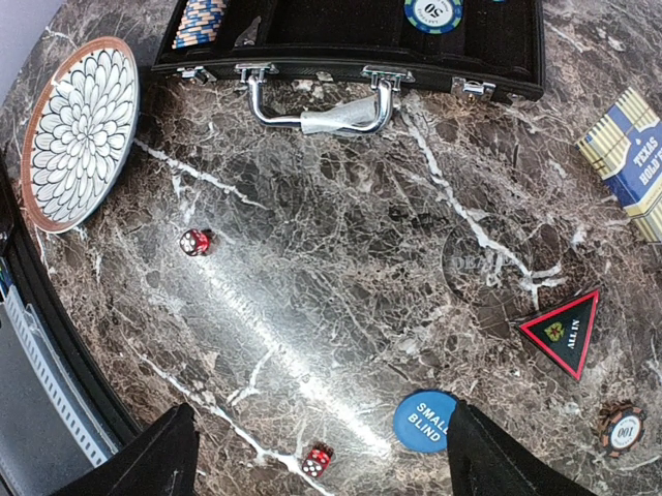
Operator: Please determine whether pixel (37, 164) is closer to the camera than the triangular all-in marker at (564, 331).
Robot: No.
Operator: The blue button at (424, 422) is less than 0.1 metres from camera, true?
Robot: No.
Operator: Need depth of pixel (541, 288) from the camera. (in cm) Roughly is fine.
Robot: About 20 centimetres.
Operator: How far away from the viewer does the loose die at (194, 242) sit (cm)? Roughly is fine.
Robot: About 25 centimetres.
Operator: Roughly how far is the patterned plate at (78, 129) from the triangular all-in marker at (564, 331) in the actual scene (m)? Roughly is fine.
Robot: About 0.47 metres.
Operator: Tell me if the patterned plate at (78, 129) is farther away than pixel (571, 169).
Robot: Yes.
